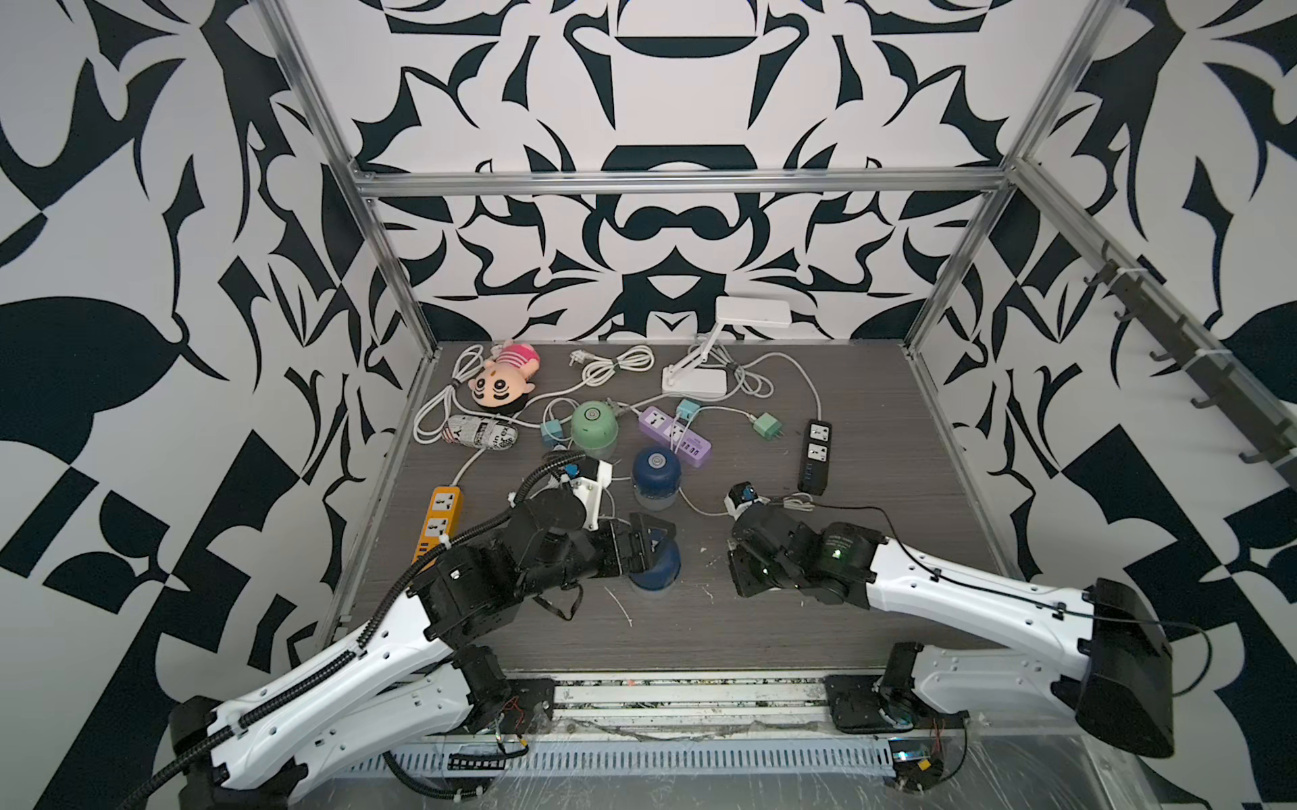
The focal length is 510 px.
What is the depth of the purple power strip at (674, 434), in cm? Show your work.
Real size: about 18.1 cm
Opposite edges: (638, 409), (709, 459)
Size in the image = sqrt((709 - 638)^2 + (459 - 409)^2) = 87 px
Distance from the camera = focal length * real size / size in the image = 510 * 18.1 / 87 = 106.1 cm
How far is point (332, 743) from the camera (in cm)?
50.6
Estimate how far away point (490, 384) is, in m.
1.034
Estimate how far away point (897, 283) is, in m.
1.137
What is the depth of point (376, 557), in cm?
90.6
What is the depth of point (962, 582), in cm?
49.0
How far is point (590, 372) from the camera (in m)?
1.131
